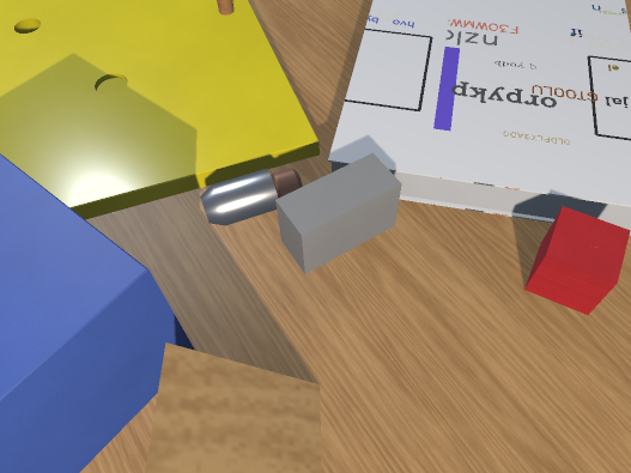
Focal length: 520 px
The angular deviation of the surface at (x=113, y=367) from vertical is 0 degrees.
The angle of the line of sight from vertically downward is 35 degrees.
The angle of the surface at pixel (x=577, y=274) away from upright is 1 degree.
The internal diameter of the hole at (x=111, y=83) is 2 cm.
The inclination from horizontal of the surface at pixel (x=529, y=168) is 0 degrees.
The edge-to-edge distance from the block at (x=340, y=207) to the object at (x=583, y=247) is 7 cm.
